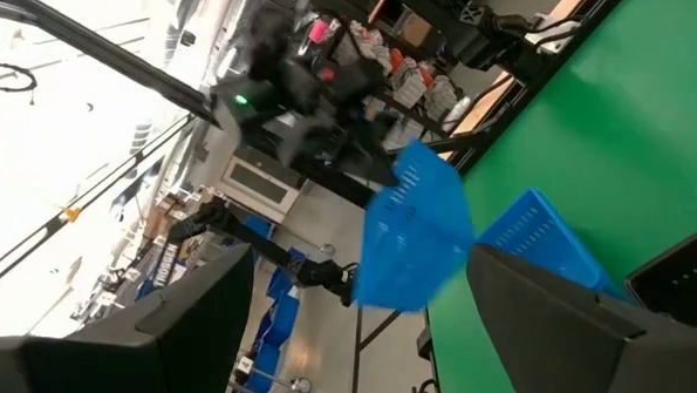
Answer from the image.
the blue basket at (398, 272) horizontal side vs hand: right
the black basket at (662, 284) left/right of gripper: right
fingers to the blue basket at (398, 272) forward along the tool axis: 199 millimetres
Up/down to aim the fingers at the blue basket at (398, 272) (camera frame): down
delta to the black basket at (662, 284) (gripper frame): right: 226 millimetres; down: 96 millimetres; forward: 131 millimetres
